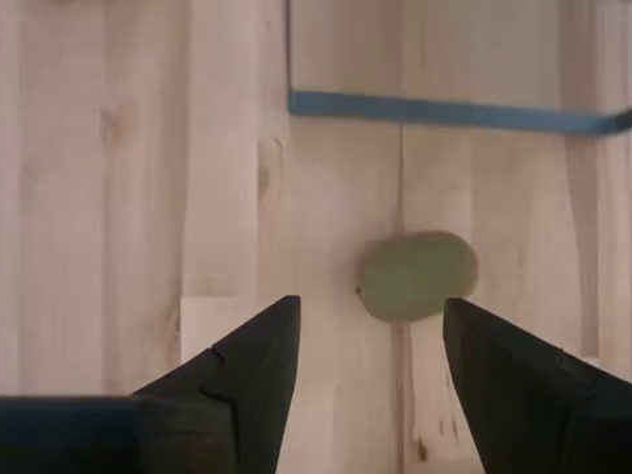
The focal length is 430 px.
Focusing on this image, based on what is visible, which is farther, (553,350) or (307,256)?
(307,256)

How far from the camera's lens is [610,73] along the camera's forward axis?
0.926 feet

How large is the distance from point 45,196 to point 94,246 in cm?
4.0

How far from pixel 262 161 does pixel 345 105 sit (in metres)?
0.063

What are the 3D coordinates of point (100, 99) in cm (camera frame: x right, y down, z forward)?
(-12.7, -8.1, 25.9)

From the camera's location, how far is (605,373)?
0.209 ft

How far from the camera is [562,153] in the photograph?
27.8 centimetres

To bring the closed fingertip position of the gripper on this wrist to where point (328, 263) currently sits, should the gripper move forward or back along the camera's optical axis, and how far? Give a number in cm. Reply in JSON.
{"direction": "forward", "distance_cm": 15.6}

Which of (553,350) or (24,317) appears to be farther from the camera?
(24,317)

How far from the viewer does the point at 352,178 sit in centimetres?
26.7

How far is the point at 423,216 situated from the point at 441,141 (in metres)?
0.051

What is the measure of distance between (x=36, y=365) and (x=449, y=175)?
0.272m

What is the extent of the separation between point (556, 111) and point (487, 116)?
0.050 m

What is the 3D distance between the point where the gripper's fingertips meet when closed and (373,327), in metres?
0.163

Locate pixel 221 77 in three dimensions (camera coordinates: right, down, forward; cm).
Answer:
(-5.7, -9.8, 26.4)

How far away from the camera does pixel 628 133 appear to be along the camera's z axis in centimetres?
28.2

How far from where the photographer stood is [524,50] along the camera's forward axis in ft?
0.914

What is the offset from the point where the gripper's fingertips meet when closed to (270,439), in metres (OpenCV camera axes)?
(-0.025, 0.018, -0.030)

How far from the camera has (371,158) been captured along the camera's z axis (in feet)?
0.882

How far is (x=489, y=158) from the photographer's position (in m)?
0.274

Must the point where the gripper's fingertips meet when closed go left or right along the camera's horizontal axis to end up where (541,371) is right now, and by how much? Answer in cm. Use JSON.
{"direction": "right", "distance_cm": 1.8}

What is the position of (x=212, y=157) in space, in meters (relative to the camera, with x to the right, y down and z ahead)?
(-0.062, -0.048, 0.262)

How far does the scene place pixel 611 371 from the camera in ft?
0.904

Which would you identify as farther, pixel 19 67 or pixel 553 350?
pixel 19 67

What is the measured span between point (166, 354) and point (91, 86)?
0.540 ft
